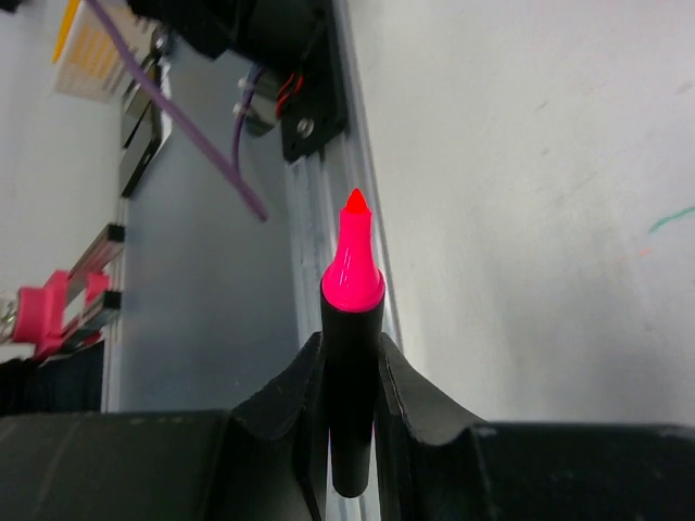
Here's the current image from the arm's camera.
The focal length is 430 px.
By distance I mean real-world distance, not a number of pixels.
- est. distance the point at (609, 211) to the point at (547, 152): 1.6 in
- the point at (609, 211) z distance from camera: 7.0 in
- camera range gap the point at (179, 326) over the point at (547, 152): 10.8 in
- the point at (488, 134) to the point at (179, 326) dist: 15.4 in
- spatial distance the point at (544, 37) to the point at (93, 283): 28.5 in
